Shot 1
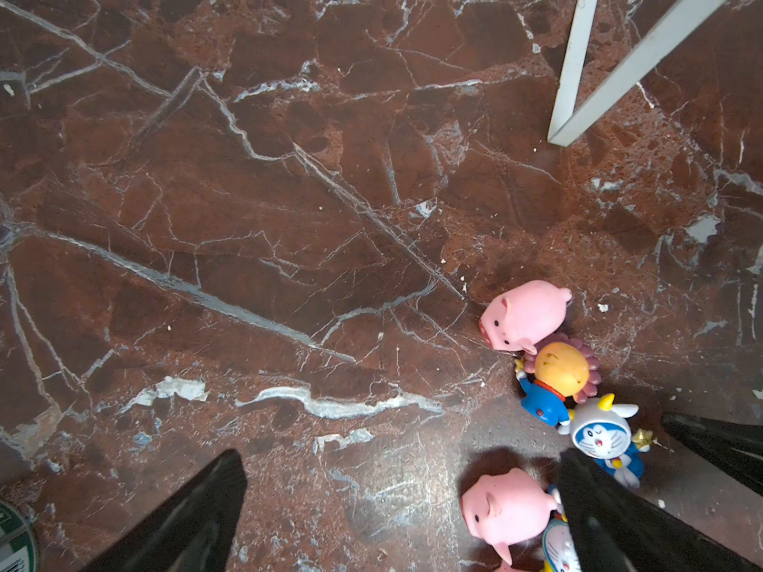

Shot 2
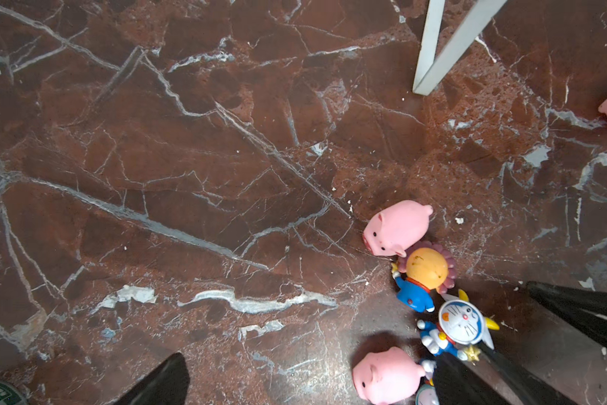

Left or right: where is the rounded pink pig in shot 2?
Right
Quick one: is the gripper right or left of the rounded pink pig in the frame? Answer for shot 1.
Left
